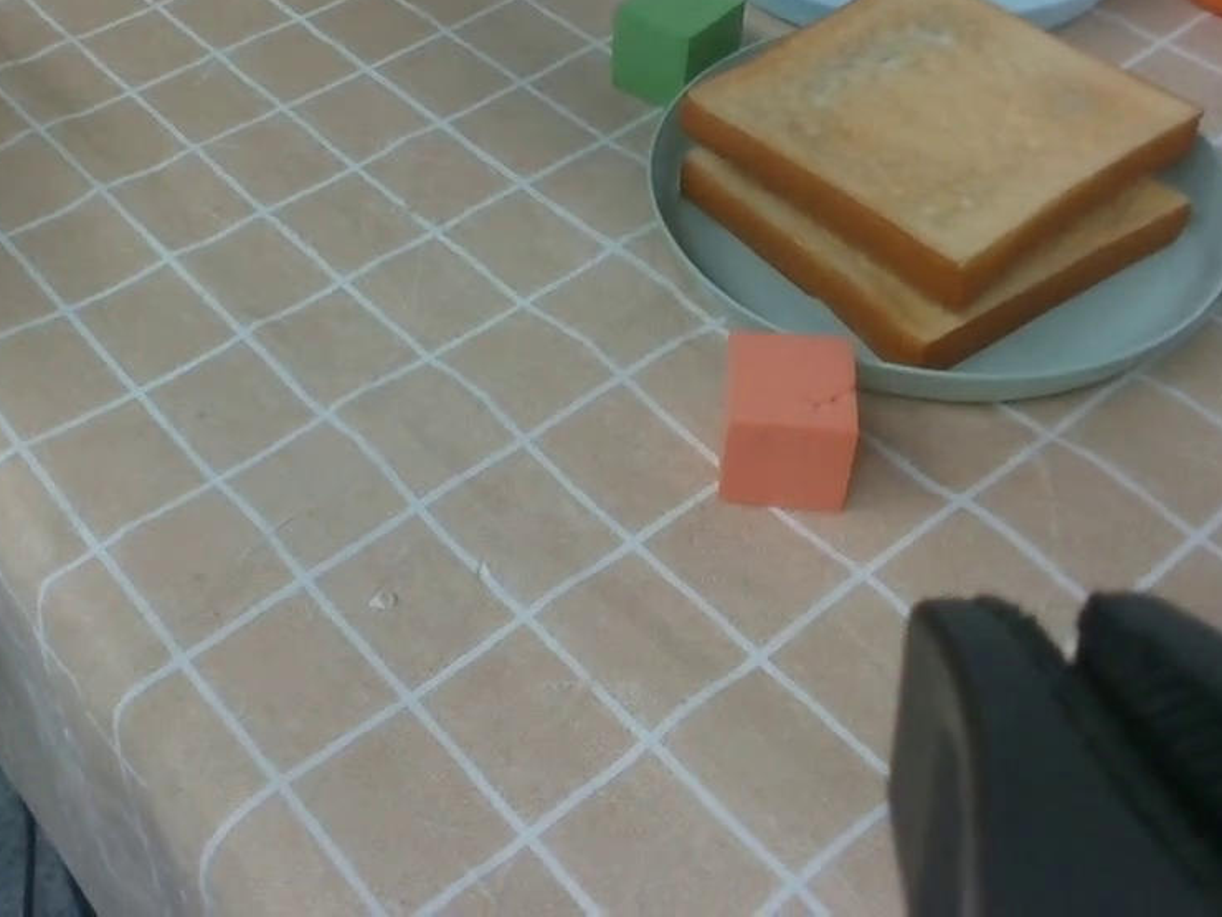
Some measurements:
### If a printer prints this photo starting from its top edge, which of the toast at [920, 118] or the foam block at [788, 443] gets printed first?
the toast

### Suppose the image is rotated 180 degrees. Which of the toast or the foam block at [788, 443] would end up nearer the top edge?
the foam block

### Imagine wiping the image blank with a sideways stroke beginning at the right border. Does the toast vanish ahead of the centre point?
yes

